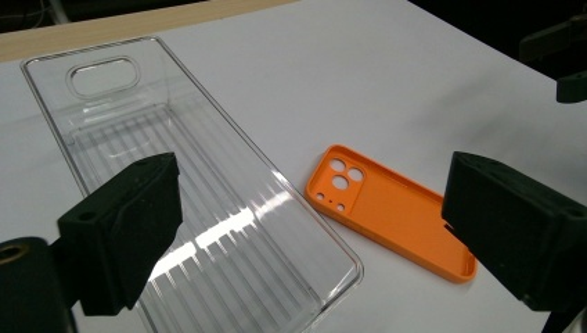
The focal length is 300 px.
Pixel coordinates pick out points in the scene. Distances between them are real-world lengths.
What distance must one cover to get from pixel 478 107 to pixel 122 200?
0.459 meters

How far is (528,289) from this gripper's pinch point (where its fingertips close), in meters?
0.067

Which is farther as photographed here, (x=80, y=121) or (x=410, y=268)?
(x=80, y=121)

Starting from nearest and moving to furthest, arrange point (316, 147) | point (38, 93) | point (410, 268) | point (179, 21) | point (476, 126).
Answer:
point (38, 93)
point (410, 268)
point (316, 147)
point (476, 126)
point (179, 21)

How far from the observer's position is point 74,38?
383 millimetres

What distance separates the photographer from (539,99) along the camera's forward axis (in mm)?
452

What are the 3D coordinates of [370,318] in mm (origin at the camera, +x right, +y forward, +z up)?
(55, 213, -108)

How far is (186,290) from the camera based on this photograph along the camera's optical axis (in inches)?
7.94

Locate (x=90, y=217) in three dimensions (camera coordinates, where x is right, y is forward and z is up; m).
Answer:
(-0.041, 0.060, -0.010)

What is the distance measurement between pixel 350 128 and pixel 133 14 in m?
0.367

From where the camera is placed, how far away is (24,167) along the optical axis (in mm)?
239

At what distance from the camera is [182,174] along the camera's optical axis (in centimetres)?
26.0

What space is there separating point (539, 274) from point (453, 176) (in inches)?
1.29

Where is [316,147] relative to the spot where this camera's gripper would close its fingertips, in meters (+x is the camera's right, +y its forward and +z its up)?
(0.014, 0.197, 0.021)

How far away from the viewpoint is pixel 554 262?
6.3 cm

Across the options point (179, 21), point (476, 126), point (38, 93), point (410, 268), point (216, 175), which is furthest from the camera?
point (179, 21)

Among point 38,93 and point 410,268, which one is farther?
point 410,268

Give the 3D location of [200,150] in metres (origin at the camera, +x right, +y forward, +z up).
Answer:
(-0.087, 0.280, 0.015)

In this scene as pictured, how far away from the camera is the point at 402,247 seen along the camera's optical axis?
24.2cm

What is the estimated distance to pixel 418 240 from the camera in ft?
0.847

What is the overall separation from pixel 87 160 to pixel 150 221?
0.227m

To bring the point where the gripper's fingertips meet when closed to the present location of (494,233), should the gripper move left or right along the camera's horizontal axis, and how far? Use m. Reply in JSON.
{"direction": "right", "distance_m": 0.042}

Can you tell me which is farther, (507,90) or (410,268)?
(507,90)

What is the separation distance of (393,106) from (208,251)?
282 millimetres

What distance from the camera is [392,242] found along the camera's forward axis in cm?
24.3

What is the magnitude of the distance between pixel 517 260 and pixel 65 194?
0.279 meters

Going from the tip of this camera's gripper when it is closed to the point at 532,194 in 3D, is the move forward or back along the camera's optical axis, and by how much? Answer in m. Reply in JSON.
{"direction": "back", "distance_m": 0.042}
